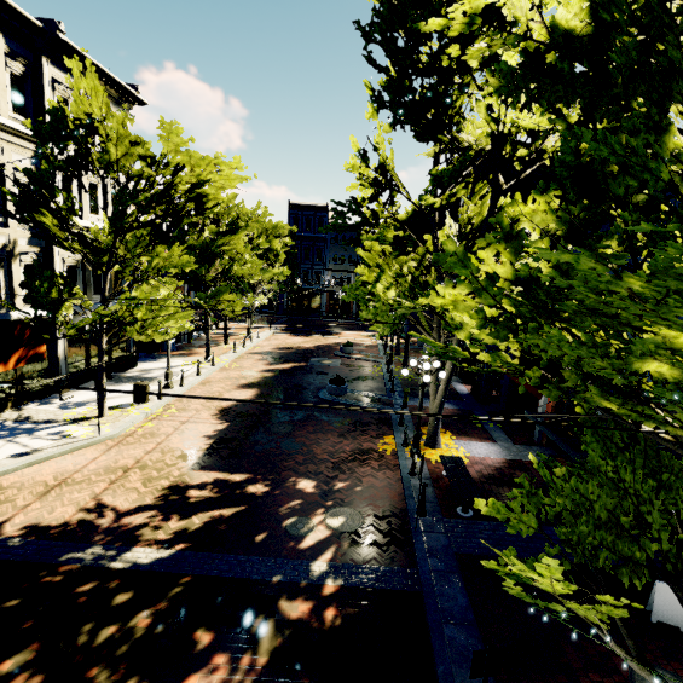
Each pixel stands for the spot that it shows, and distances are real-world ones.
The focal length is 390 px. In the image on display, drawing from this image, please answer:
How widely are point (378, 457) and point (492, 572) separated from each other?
5610 millimetres

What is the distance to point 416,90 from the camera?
40.3 feet

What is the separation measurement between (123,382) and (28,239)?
23.8 ft

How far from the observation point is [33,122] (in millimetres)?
15311

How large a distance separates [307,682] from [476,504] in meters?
4.02

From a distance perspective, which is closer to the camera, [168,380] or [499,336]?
[499,336]

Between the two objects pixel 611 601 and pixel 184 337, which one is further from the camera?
pixel 184 337

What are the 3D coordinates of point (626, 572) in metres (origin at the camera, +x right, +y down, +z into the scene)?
(2.77, 2.24, 3.64)

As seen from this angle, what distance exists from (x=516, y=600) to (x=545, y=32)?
9.23 metres

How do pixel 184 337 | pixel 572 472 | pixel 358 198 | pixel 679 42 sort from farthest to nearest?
pixel 184 337 → pixel 358 198 → pixel 572 472 → pixel 679 42

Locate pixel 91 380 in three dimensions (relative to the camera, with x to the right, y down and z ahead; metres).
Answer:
(-12.02, 1.86, 19.28)

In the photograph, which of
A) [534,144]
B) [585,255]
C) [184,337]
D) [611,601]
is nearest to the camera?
[585,255]

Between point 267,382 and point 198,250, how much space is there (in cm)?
829

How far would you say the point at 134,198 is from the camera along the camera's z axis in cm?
1240

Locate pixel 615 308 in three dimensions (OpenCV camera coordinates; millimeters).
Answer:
(1813, -215, 2463)

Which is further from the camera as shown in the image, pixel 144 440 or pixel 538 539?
pixel 144 440

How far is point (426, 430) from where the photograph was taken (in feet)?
51.0

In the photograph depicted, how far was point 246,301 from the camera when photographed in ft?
94.6

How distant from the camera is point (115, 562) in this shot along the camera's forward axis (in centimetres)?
828

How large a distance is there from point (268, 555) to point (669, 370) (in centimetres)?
847

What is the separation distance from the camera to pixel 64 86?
53.1 feet

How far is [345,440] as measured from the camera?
14624 millimetres

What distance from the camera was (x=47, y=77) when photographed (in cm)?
1530
